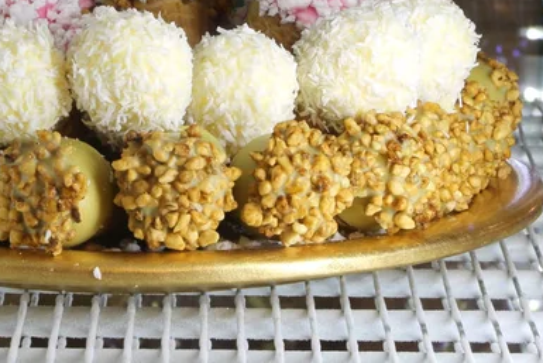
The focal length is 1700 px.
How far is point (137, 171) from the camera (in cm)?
59.8
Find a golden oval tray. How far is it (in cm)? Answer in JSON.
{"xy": [138, 269], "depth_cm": 58.5}
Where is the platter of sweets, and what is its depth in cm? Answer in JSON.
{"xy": [144, 126], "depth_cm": 63.7}
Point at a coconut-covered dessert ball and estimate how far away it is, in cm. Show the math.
Location: (130, 72)
Edge pixels: (100, 7), (155, 129)
Span in pixels = √((155 - 100)² + (129 - 7)²) = 134 px
Physical span ≈ 5.0 cm
Distance from the camera = focal length × physical span / span in pixels = 1700 × 5.0 / 134 = 63.4 cm
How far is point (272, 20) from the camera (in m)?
0.713
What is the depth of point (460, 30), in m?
0.688
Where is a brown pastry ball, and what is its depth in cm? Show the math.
Location: (175, 187)
Edge pixels: (153, 132), (198, 247)
Span in pixels = √((198 - 153)² + (247 - 132)²) = 123 px
Physical span ≈ 4.3 cm
Distance from the camera = focal length × physical span / span in pixels = 1700 × 4.3 / 123 = 59.4 cm
